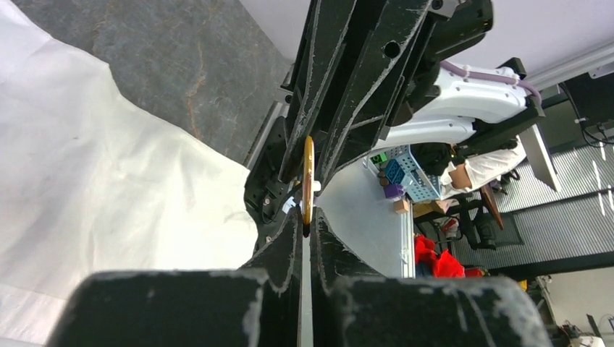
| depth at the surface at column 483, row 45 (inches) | 23.7 |
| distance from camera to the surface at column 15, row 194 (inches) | 9.1 |
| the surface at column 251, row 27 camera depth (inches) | 23.5 |
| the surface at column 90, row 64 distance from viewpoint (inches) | 11.8 |
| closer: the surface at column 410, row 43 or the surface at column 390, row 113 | surface at column 410, row 43 |
